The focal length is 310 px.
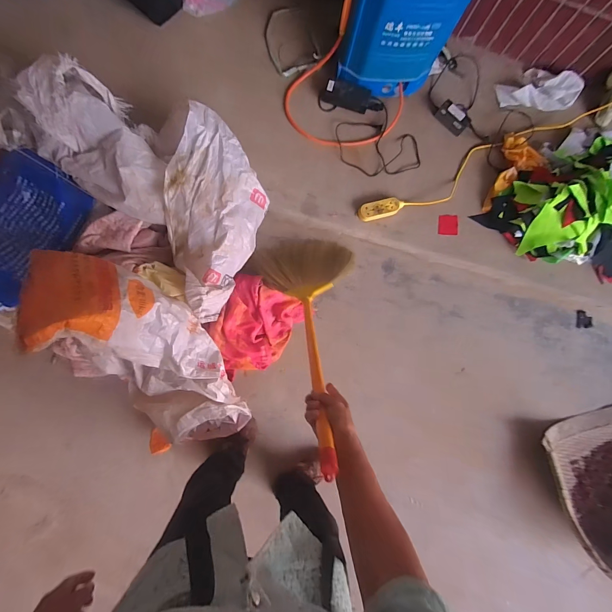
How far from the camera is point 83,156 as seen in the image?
906 millimetres

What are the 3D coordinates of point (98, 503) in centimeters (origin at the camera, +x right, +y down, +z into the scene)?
(-64.1, 60.9, 96.1)

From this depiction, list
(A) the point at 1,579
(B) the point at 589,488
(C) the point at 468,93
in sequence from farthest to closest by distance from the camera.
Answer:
(C) the point at 468,93
(B) the point at 589,488
(A) the point at 1,579

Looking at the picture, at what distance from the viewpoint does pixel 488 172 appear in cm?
126.6

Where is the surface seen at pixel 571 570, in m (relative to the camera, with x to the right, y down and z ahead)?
(0.891, 0.890, 1.047)

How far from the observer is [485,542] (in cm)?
111.9

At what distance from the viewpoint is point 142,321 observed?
722 mm

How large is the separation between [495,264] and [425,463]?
826 mm

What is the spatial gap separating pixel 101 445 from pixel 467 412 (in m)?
1.292

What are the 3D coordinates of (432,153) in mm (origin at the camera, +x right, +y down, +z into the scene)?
(499, -602, 1232)

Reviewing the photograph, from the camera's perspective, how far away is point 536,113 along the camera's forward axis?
1319mm

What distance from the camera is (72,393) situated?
3.289 feet

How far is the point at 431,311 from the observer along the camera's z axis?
4.124 ft

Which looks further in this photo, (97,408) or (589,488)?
(589,488)

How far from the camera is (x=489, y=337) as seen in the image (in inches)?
48.91

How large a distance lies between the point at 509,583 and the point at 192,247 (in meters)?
1.581

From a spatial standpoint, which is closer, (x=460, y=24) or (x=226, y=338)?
(x=226, y=338)

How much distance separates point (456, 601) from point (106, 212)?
176.6cm

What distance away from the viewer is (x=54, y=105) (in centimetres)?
80.5

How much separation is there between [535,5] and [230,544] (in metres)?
1.882

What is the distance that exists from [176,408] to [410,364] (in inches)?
34.62

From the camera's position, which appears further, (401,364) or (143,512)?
(401,364)

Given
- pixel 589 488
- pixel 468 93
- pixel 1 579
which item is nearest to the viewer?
pixel 1 579
